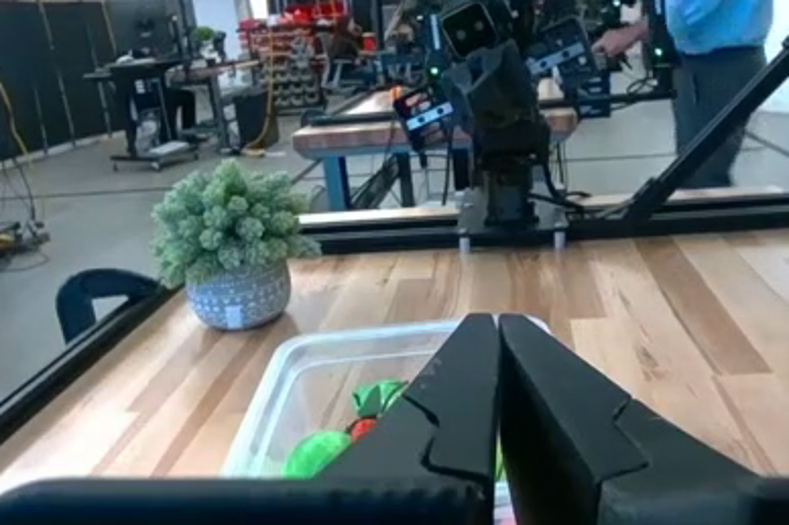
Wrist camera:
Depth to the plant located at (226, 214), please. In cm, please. 57.2
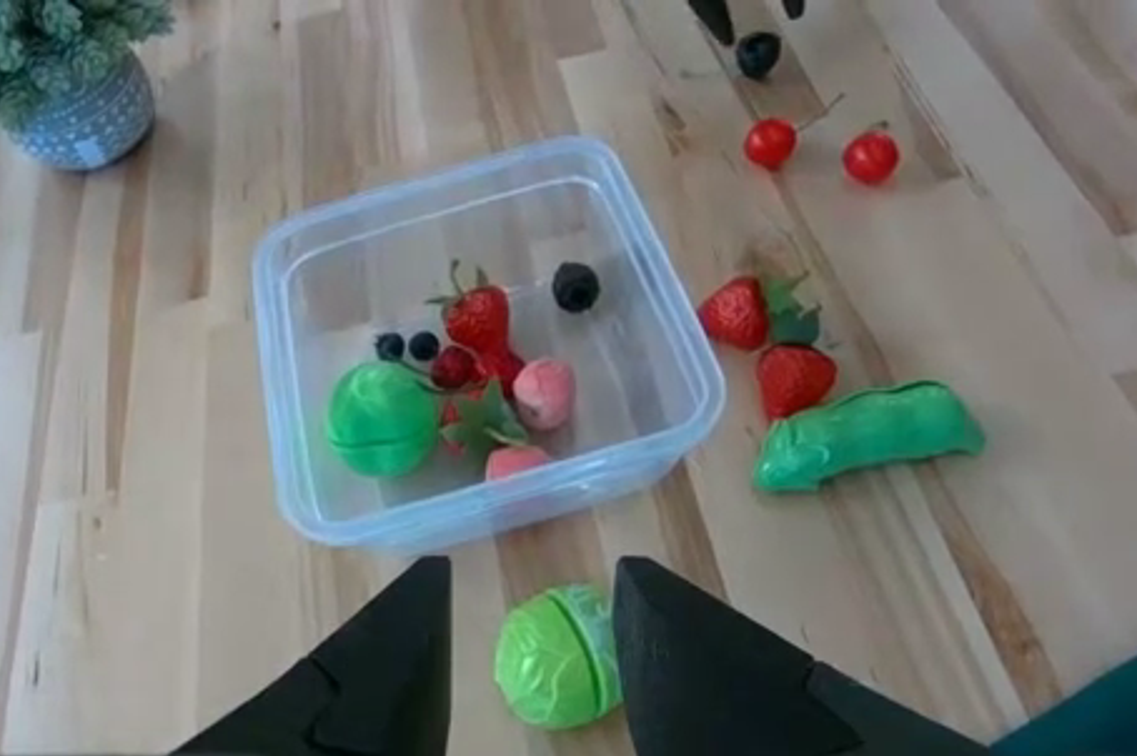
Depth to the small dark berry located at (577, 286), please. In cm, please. 38.9
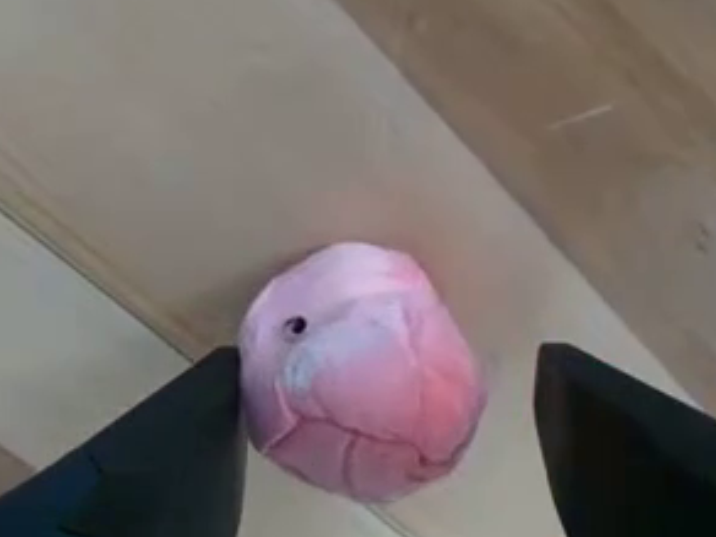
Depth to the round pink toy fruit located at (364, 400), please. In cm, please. 9.4
